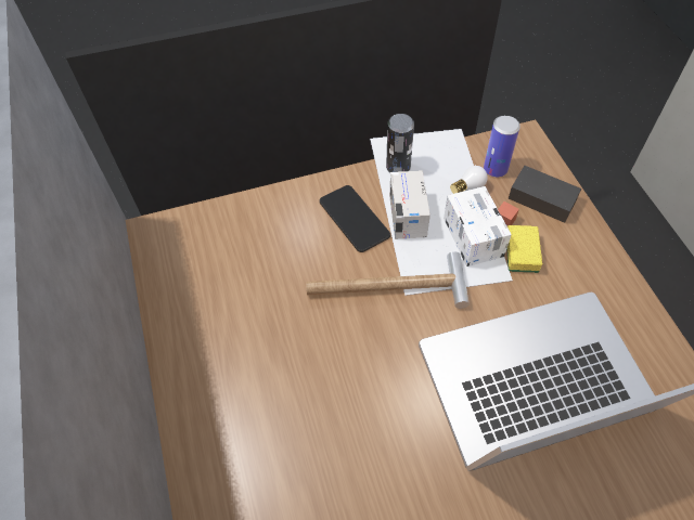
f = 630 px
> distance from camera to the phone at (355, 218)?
The depth is 1.27 m.
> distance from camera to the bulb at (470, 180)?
The depth is 1.27 m.
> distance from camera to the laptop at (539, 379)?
The depth is 1.06 m.
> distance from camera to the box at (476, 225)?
The depth is 1.17 m.
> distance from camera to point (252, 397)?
The depth is 1.07 m.
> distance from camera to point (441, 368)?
The depth is 1.08 m.
